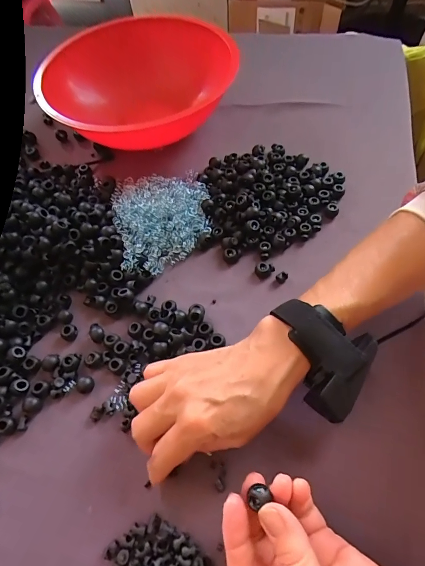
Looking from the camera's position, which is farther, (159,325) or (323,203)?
(323,203)

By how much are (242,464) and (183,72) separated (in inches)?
19.41

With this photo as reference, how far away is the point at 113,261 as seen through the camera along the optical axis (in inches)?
13.95

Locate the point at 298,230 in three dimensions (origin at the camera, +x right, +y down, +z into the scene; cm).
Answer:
(9.1, -5.6, 36.5)

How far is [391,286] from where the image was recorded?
0.835ft

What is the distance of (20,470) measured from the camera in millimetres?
285

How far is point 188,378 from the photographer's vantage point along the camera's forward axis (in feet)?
0.787

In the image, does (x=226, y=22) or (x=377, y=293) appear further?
(x=226, y=22)

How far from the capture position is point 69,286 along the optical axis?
359mm

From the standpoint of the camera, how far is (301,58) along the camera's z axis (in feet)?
2.242

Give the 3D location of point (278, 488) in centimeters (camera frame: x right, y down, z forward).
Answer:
(4.1, 12.6, 21.0)

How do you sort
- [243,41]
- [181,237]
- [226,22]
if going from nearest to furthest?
[181,237]
[243,41]
[226,22]

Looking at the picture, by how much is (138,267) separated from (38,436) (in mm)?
176

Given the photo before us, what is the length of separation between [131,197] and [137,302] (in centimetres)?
13.1

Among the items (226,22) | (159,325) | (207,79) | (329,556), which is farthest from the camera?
(226,22)

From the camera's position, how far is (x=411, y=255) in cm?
25.4

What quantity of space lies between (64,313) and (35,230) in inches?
3.63

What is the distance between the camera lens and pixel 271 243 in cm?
36.4

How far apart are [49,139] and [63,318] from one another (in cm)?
29.3

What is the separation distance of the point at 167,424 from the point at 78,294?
7.23 inches

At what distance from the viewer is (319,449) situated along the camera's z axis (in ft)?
0.926

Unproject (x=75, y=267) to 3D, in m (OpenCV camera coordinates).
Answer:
(-0.142, -0.016, 0.357)

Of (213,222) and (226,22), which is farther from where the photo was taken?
(226,22)
